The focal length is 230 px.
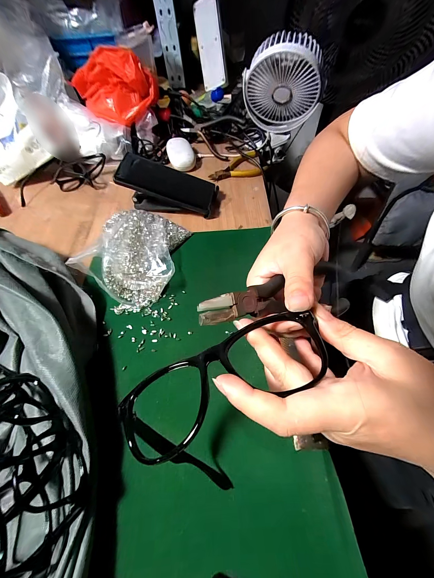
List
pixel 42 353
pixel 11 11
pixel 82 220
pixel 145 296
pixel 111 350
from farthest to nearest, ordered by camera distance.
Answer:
pixel 11 11 > pixel 82 220 > pixel 145 296 > pixel 111 350 > pixel 42 353

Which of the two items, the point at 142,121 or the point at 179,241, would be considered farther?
the point at 142,121

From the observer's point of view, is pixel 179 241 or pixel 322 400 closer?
pixel 322 400

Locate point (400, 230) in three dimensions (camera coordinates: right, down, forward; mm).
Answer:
(783, -248, 966)

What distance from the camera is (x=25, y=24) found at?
599 millimetres

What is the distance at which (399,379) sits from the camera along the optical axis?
114mm

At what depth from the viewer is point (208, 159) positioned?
52.2 centimetres

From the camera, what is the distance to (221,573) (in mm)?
183

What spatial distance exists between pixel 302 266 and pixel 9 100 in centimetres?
60.5

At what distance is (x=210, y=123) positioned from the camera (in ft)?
1.65

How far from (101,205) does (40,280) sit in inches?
9.05

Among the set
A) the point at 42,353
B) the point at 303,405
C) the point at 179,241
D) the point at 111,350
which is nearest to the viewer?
the point at 303,405

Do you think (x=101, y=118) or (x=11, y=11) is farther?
(x=11, y=11)

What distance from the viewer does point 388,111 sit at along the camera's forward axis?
23.5 centimetres

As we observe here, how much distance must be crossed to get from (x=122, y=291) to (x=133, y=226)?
0.11m

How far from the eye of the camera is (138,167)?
0.40 m

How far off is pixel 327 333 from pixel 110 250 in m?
0.33

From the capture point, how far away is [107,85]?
0.50m

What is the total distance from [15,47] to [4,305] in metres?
0.69

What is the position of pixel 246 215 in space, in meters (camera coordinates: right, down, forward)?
(0.053, -0.132, 0.413)

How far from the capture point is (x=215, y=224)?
1.361 feet

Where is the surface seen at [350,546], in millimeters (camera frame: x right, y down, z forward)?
(113, 219, 182)

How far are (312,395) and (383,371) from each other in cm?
4.5
